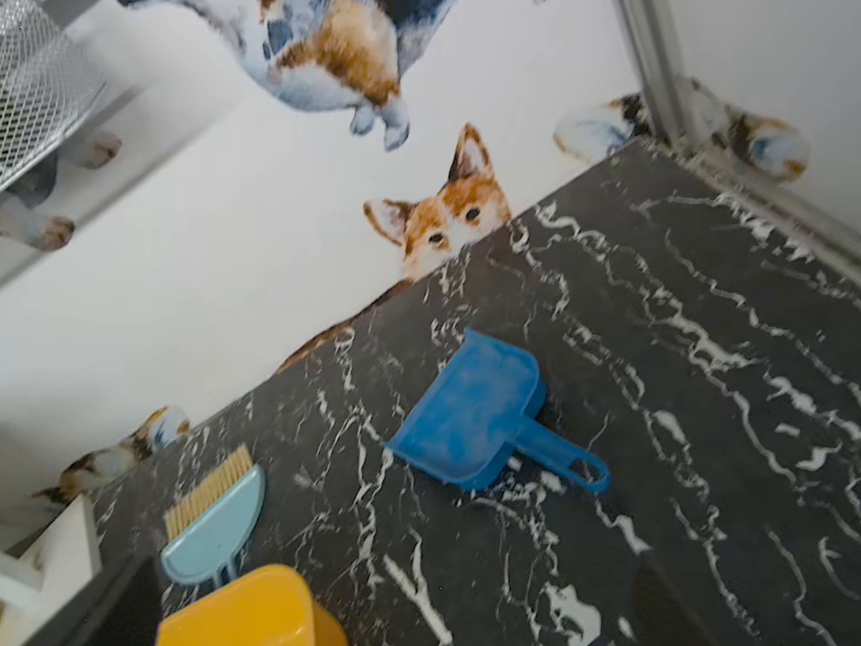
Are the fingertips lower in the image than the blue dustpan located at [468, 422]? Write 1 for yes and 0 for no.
1
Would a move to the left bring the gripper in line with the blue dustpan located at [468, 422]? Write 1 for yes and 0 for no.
0
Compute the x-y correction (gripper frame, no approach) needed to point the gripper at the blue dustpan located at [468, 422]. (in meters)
right: 0.06 meters / down: 0.23 meters
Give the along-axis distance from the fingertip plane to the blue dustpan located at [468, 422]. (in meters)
0.30 meters
